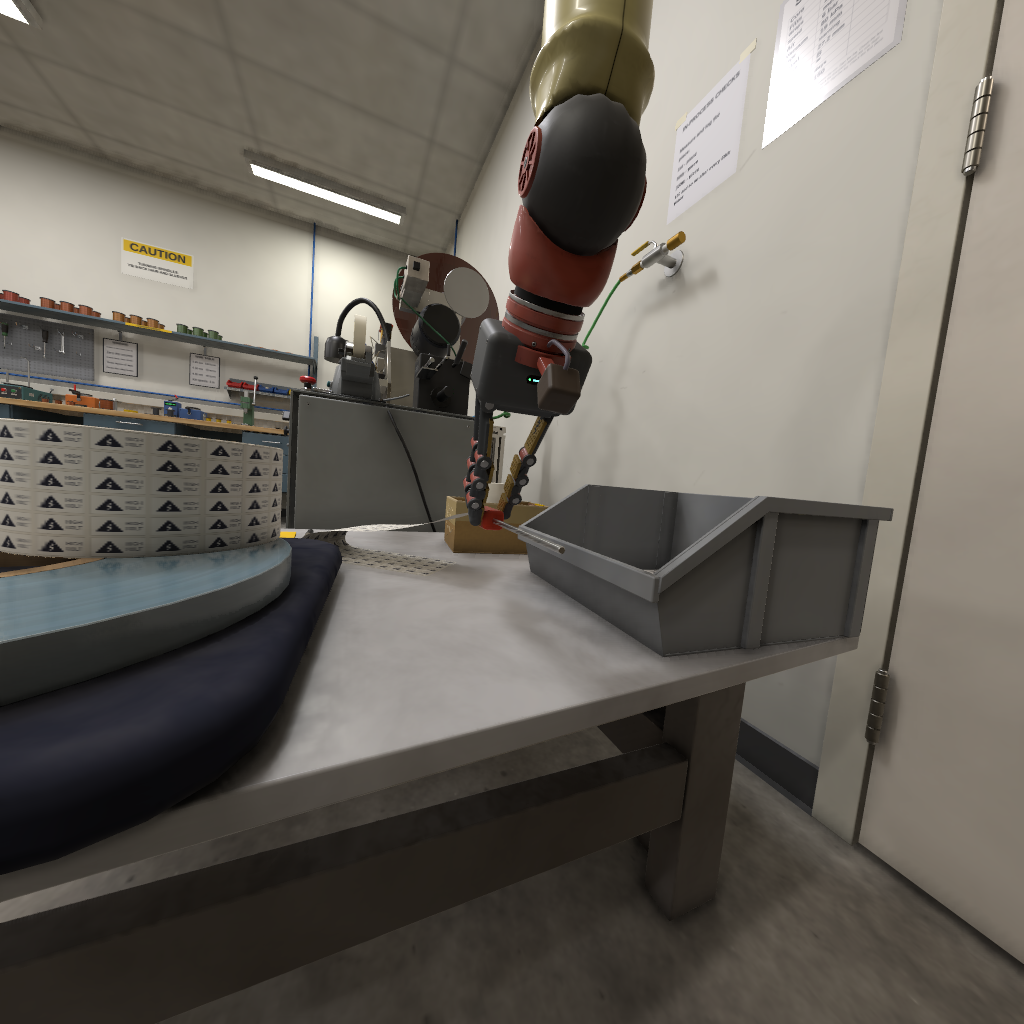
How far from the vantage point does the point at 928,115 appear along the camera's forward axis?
1.958ft

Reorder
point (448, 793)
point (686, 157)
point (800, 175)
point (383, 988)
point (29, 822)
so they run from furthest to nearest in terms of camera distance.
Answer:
point (686, 157)
point (800, 175)
point (448, 793)
point (383, 988)
point (29, 822)

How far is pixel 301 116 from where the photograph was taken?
2.612 m

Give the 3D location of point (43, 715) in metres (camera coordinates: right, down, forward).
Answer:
(-0.177, 0.077, 0.141)

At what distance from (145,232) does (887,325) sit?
5.171m

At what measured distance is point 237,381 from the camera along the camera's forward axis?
365.8 cm

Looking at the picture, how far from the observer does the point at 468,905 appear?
50.7 cm

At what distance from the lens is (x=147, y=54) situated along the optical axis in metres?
2.289

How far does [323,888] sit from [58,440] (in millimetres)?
400

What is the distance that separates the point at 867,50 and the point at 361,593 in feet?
4.182

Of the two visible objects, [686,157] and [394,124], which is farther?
[394,124]

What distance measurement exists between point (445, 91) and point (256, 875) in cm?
361.4

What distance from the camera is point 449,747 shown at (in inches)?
7.87

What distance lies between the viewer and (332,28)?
2.071 meters

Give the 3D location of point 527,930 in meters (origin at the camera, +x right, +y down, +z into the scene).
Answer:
(0.020, 0.545, 0.484)

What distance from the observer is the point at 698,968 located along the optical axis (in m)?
0.460

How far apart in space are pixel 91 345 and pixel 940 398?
5.199m

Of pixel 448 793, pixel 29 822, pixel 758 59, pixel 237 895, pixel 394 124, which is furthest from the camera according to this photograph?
pixel 394 124

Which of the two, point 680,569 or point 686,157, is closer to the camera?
point 680,569

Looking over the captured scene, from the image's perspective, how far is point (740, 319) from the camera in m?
0.887

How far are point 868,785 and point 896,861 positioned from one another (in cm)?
10.3

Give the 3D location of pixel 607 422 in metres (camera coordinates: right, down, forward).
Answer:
(0.343, -0.321, 1.334)

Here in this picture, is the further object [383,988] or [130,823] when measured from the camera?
[383,988]
